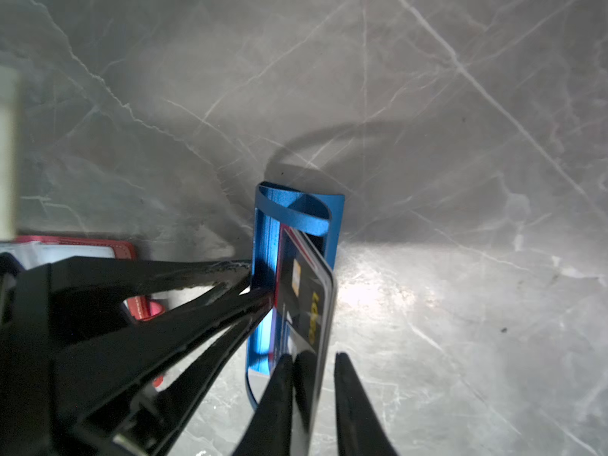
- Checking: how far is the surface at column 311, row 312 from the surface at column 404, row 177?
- 3.1 inches
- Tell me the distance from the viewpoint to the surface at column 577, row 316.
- 5.0 inches
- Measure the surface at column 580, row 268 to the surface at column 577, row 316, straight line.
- 1.0 inches
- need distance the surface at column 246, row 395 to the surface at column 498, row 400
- 6.3 inches
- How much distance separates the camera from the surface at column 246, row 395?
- 7.4 inches
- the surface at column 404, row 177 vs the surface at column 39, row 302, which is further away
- the surface at column 404, row 177
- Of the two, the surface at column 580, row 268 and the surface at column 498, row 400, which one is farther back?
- the surface at column 498, row 400
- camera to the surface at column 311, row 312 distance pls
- 3.4 inches
